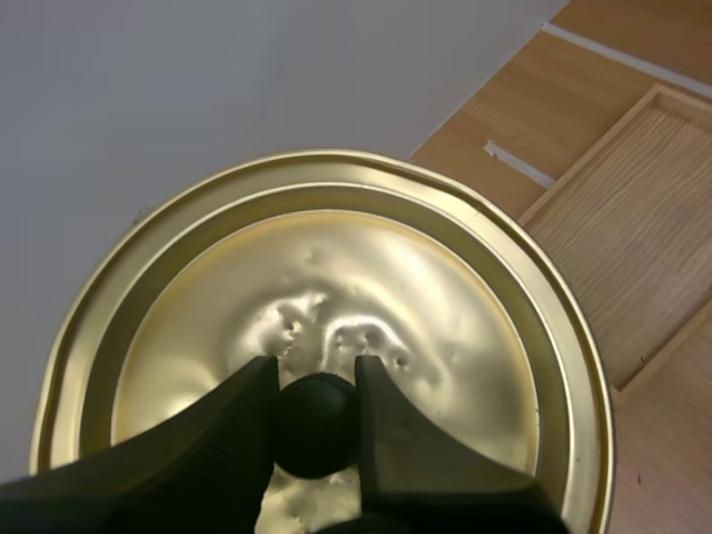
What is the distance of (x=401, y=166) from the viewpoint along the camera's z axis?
5.56 inches

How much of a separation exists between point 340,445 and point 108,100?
0.238 metres

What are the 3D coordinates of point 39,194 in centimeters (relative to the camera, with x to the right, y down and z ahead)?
(-18.9, -4.2, 25.0)

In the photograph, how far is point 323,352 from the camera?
14.1 centimetres

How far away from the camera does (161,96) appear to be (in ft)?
0.859

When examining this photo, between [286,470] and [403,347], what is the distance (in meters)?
0.052

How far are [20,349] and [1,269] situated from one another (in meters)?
0.078

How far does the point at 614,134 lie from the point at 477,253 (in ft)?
1.124

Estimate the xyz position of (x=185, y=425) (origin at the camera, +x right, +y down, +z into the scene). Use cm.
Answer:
(-3.4, 3.0, 8.1)

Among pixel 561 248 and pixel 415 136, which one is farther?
pixel 415 136

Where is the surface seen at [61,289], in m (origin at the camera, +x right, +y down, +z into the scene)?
(-0.212, 0.017, 0.300)

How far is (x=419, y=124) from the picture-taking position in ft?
1.509

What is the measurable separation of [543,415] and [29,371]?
0.367 meters

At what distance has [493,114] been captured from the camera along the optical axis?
47.3 centimetres

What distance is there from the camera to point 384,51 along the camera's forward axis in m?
0.362

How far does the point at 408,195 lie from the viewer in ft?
0.466

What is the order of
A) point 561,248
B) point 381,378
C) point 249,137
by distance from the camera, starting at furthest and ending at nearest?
point 561,248 > point 249,137 > point 381,378

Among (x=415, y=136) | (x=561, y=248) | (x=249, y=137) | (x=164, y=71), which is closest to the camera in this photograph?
(x=164, y=71)

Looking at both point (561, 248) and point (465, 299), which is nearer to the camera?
point (465, 299)

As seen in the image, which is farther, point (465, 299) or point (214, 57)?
point (214, 57)

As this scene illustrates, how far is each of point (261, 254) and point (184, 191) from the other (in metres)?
0.032

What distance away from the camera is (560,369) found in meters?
0.129

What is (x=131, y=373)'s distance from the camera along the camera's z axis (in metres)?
0.142
